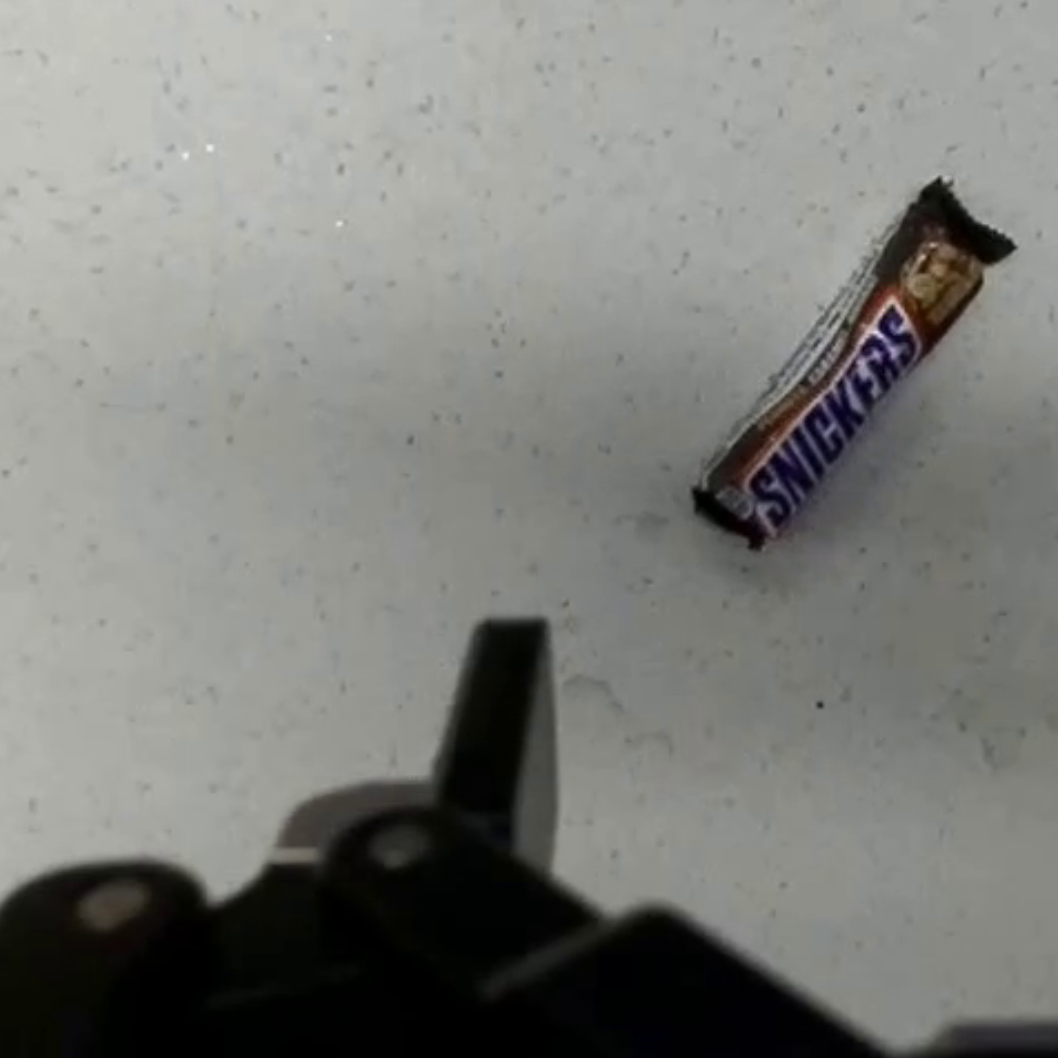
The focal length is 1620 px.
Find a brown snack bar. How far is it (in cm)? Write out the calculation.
Position in the image: (892, 316)
Opposite edges: (721, 525), (971, 215)
Size in pixels = √((971 − 721)² + (525 − 215)²) = 398 px
True size ≈ 12.0 cm
Depth = focal length × true size / size in pixels = 1620 × 12.0 / 398 = 48.8 cm
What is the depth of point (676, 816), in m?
0.561
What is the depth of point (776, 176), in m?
0.488
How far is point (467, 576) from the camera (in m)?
0.520
